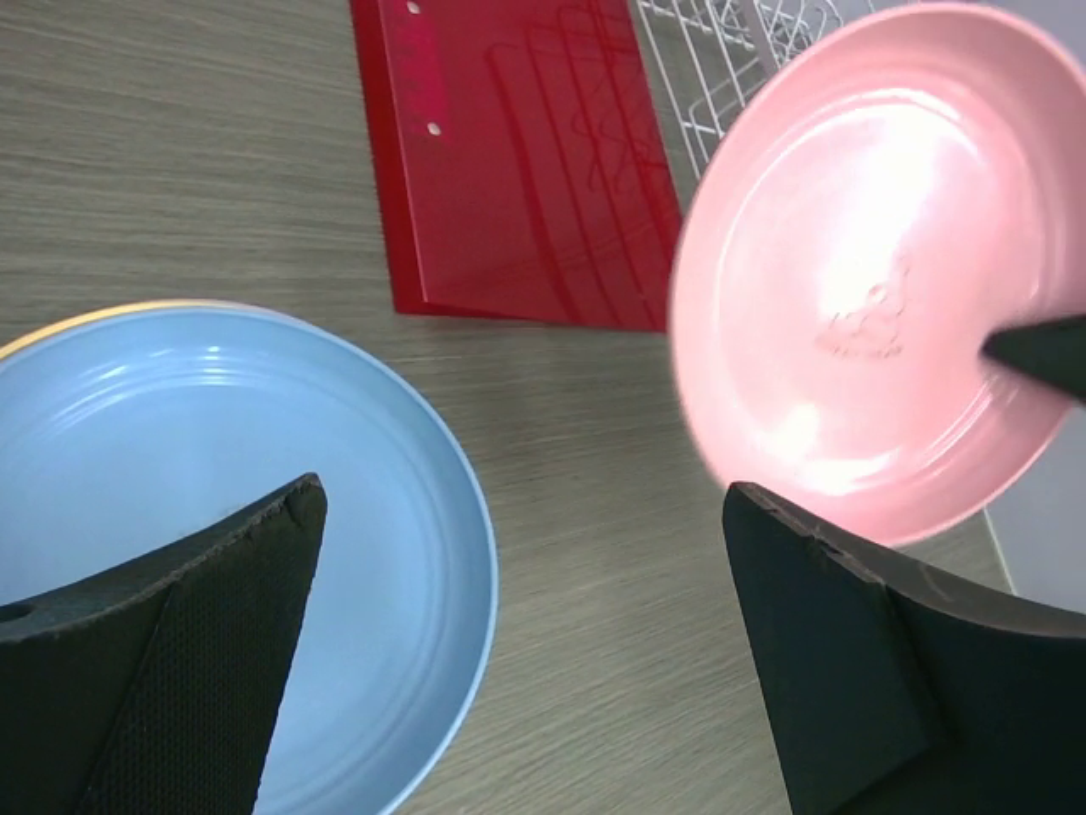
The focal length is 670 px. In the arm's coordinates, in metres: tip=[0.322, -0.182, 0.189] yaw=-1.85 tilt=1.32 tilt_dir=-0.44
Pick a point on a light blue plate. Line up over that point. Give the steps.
Light blue plate: pixel (156, 420)
Where the gripper would land: (331, 582)
Error right in the image ≈ -0.074 m
Error up in the image ≈ 0.055 m
Image right, in the arm's axes = (cos(yaw), sin(yaw)) = (cos(-1.85), sin(-1.85)) = (-0.276, -0.961)
Image up, in the arm's axes = (-sin(yaw), cos(yaw)) = (0.961, -0.276)
Move = error right × image right + error up × image up = -0.074 × (-0.276, -0.961) + 0.055 × (0.961, -0.276) = (0.073, 0.056) m
Goal = tip + move = (0.322, -0.182) + (0.073, 0.056) = (0.395, -0.126) m
Length of the move = √(0.073² + 0.056²) = 0.092 m
Lined up to begin with (within 0.02 m)? 0.092 ≥ 0.02, so no
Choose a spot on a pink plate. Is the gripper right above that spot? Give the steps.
Pink plate: pixel (888, 213)
Where the gripper would land: (331, 582)
Error right in the image ≈ 0.153 m
Error up in the image ≈ 0.132 m
Image right, in the arm's axes = (cos(yaw), sin(yaw)) = (cos(-1.85), sin(-1.85)) = (-0.276, -0.961)
Image up, in the arm's axes = (-sin(yaw), cos(yaw)) = (0.961, -0.276)
Move = error right × image right + error up × image up = 0.153 × (-0.276, -0.961) + 0.132 × (0.961, -0.276) = (0.085, -0.183) m
Goal = tip + move = (0.322, -0.182) + (0.085, -0.183) = (0.407, -0.365) m
Length of the move = √(0.085² + (-0.183)²) = 0.202 m
Lined up (within 0.02 m)? 0.202 ≥ 0.02, so no
